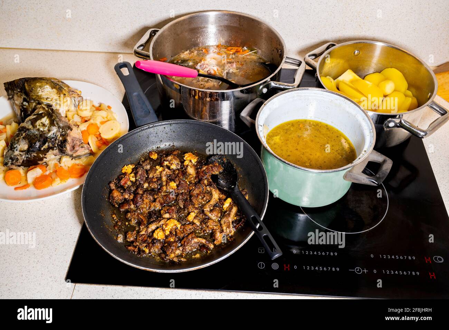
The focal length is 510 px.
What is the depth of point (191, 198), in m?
0.823
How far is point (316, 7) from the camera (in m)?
0.989
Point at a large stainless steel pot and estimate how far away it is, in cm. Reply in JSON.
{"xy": [216, 35], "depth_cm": 98.1}
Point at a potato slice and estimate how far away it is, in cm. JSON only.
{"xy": [368, 89], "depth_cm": 89.4}
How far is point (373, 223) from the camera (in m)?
0.817
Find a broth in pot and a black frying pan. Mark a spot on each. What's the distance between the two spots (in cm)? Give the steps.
Broth in pot: at (222, 66), depth ~ 95.6 cm
Black frying pan: at (164, 141), depth ~ 90.2 cm
Difference across the image ~ 17.7 cm
Depth difference = 95.6 - 90.2 = 5.4 cm
Distance = sqrt(difference across the image**2 + depth difference**2) = sqrt(17.7**2 + 5.4**2) = 18.5 cm
